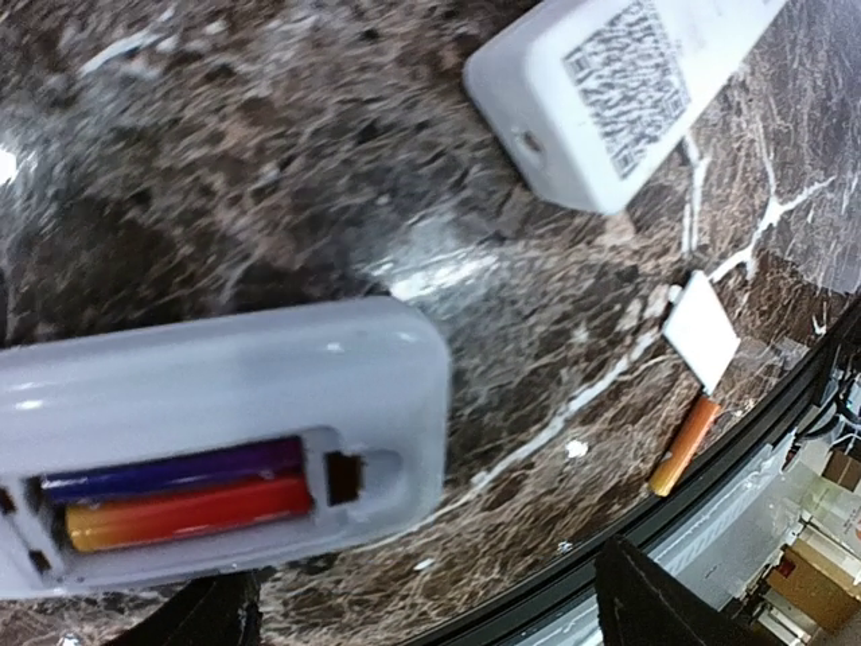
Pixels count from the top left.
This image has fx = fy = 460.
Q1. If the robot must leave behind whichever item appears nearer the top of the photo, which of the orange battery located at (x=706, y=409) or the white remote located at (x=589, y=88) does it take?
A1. The orange battery

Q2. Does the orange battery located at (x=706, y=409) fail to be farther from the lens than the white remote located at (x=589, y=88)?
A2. No

